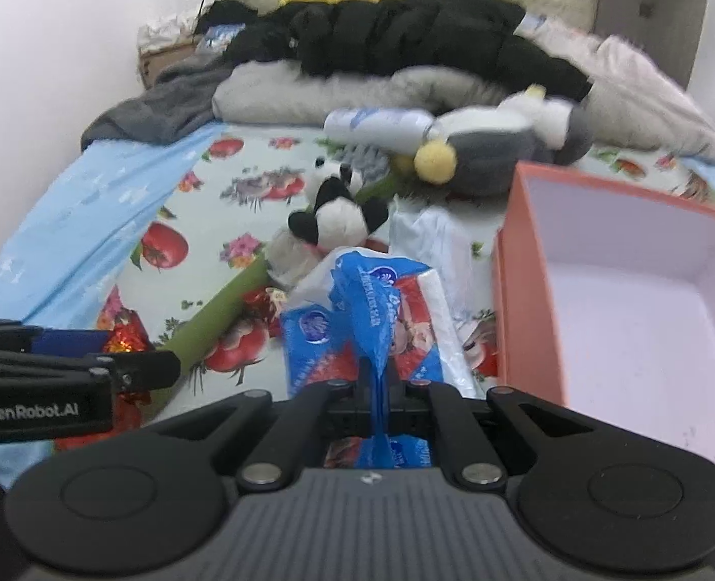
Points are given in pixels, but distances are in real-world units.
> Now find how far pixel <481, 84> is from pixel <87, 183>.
Around 76.0cm
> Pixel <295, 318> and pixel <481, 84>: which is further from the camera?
Pixel <481, 84>
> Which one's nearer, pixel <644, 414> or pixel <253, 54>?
Pixel <644, 414>
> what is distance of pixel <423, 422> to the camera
Around 9.1cm
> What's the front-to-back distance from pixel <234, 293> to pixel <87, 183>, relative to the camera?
Around 21.8cm
